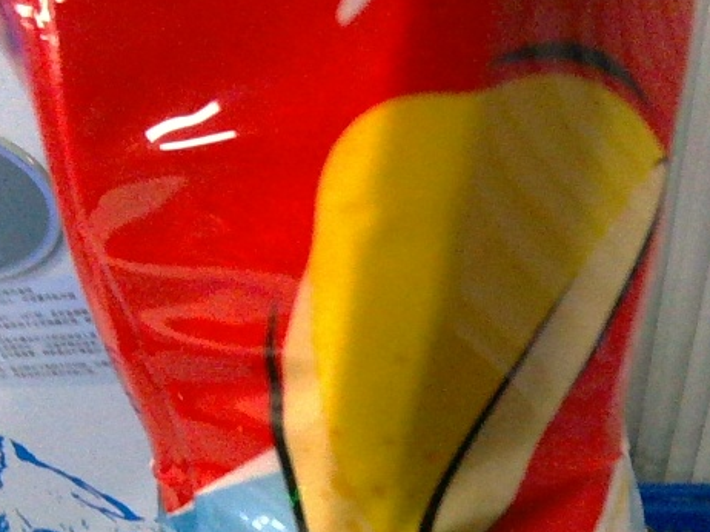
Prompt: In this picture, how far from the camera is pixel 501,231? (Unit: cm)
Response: It's 6.3 centimetres away.

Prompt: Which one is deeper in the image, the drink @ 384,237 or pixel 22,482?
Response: Pixel 22,482 is deeper.

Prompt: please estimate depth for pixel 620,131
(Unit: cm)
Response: It's about 7.2 centimetres away.

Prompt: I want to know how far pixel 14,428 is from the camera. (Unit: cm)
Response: 31.7 centimetres from the camera.

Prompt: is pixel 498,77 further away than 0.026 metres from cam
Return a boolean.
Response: true

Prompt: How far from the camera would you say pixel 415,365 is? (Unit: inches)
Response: Somewhere near 2.4 inches.

